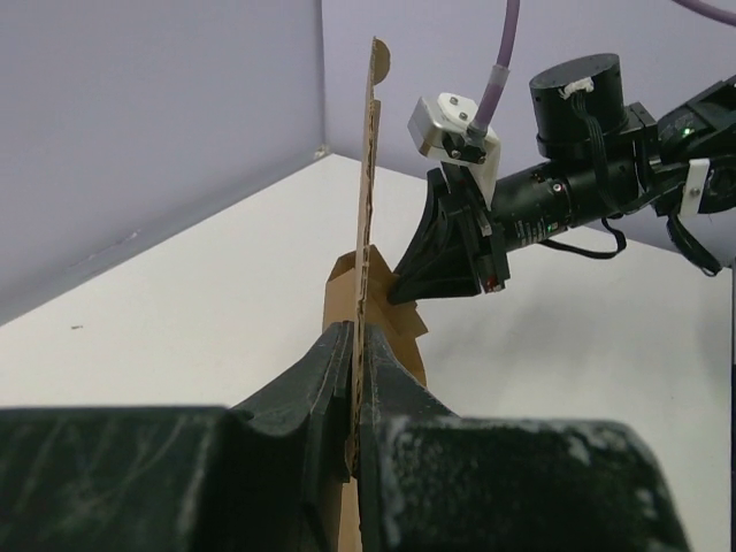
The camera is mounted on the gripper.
Query: depth check: pixel (x=530, y=60) beyond pixel (x=197, y=382)? True or false?
Result: True.
Query: Distance of pixel (x=212, y=189) from the lens? In cm, please.
Result: From the viewpoint of this photo, pixel (x=212, y=189) is 75.9 centimetres away.
Query: Is pixel (x=288, y=375) or is pixel (x=119, y=135) the farther one from the camera?
Result: Of pixel (x=288, y=375) and pixel (x=119, y=135), the more distant from the viewpoint is pixel (x=119, y=135).
Query: Who's closer to the camera, pixel (x=283, y=73) or pixel (x=547, y=94)?
Result: For pixel (x=283, y=73) versus pixel (x=547, y=94), closer to the camera is pixel (x=547, y=94).
